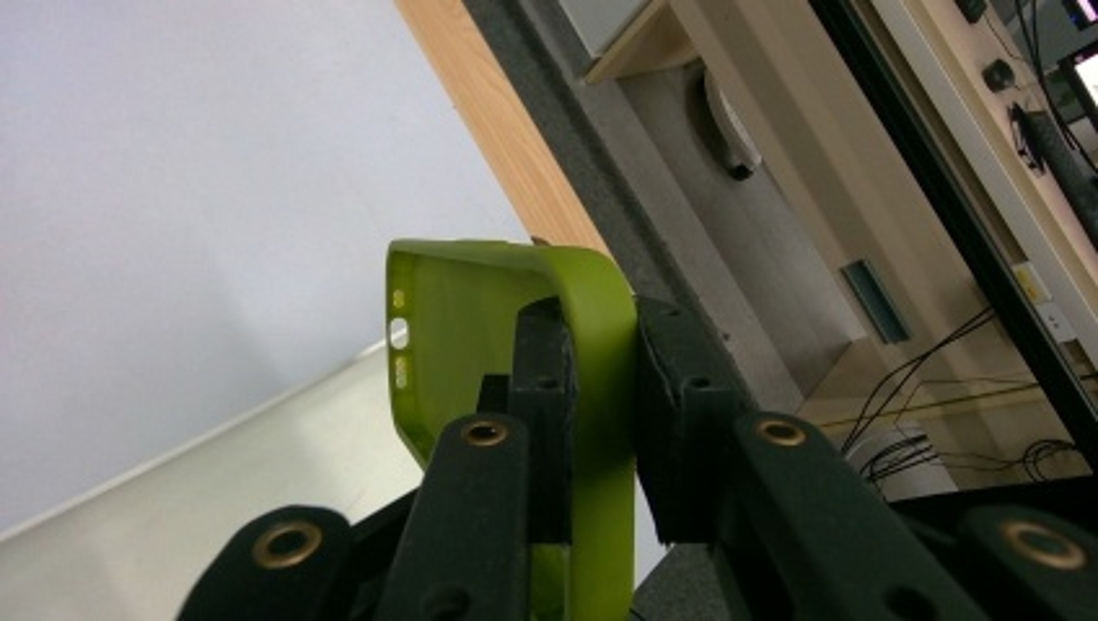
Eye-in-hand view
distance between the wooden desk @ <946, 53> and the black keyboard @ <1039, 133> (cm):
27
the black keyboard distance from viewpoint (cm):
110
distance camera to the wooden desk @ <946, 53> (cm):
104
